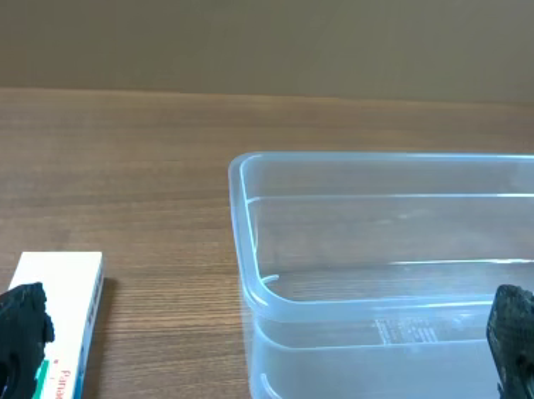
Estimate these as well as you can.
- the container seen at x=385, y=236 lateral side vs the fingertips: right
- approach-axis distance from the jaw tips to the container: 209 millimeters
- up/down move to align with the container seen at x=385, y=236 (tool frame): 142 millimeters down
